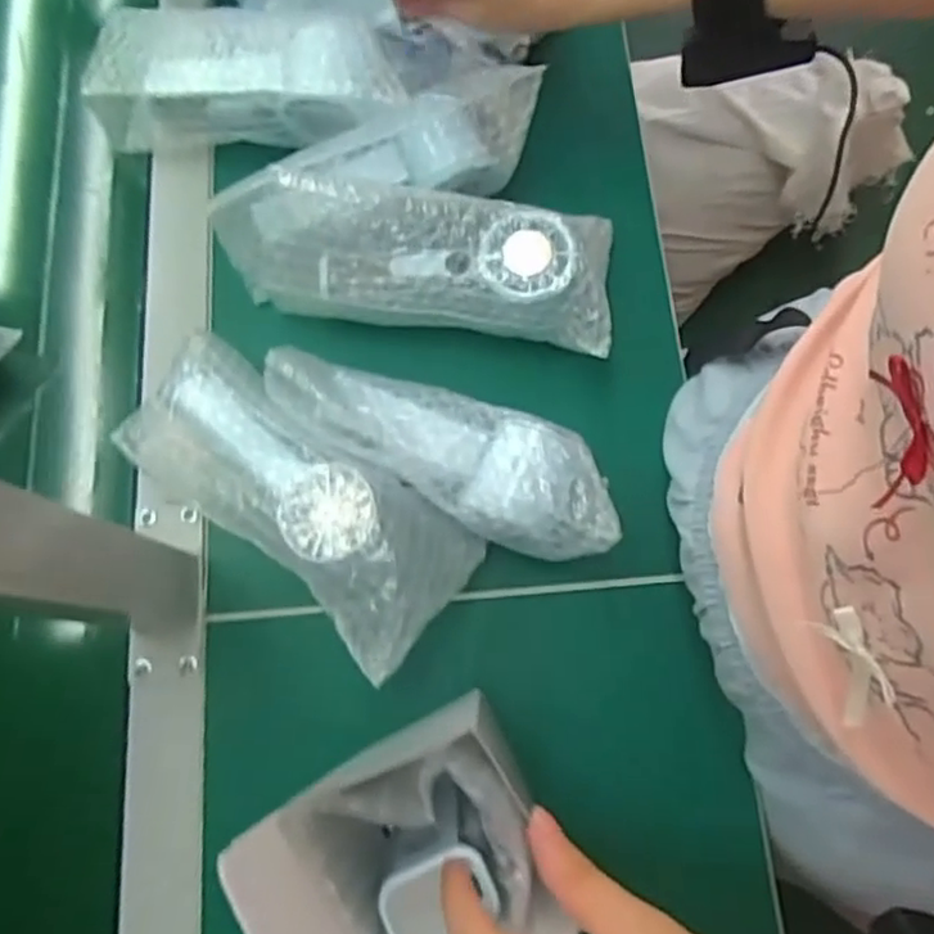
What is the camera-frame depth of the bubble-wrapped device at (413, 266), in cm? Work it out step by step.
Edges: (214, 232), (608, 287)
Actual size parallel to the image plane ≈ 23.4 cm
Size in the image = sqrt((608 - 214)^2 + (287 - 232)^2) = 398 px
Focal length ≈ 820 px
Distance from the camera = focal length * actual size / size in the image = 820 * 23.4 / 398 = 48.2 cm
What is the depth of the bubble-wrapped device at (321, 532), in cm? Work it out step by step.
Edges: (155, 388), (434, 620)
Actual size parallel to the image plane ≈ 20.1 cm
Size in the image = sqrt((434 - 155)^2 + (620 - 388)^2) = 363 px
Distance from the camera = focal length * actual size / size in the image = 820 * 20.1 / 363 = 45.4 cm
